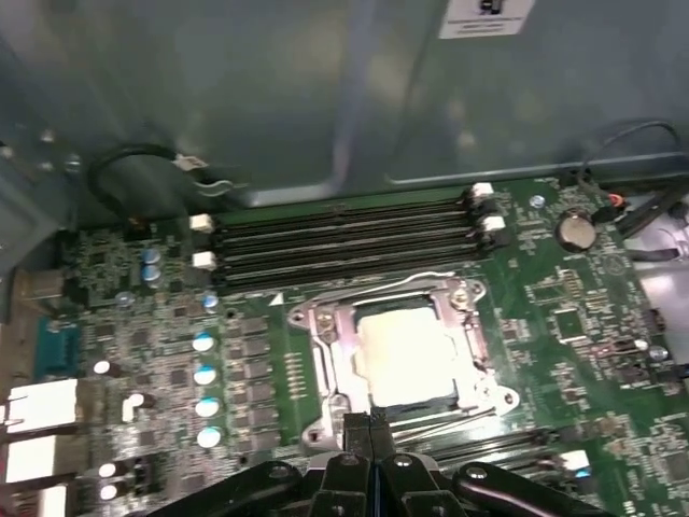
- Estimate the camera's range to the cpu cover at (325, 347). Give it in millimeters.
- It's 203 mm away.
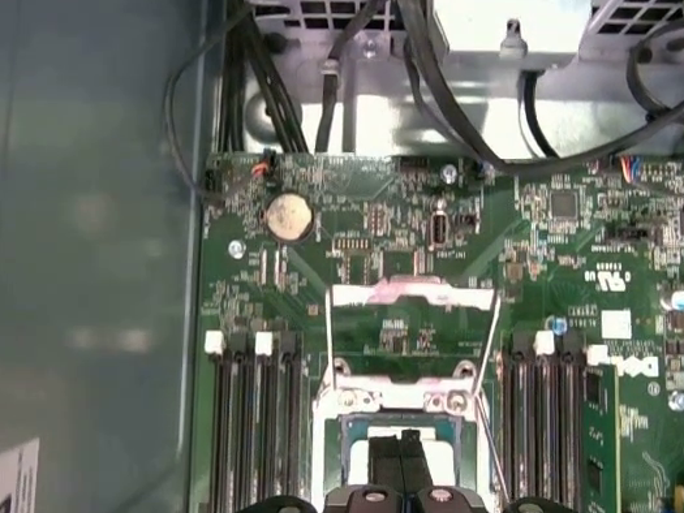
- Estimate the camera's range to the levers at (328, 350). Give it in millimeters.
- It's 222 mm away.
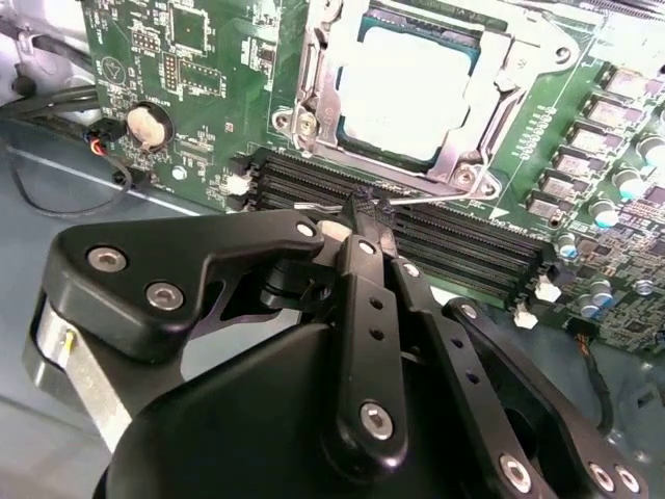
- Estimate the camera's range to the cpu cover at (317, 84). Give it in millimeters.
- It's 163 mm away.
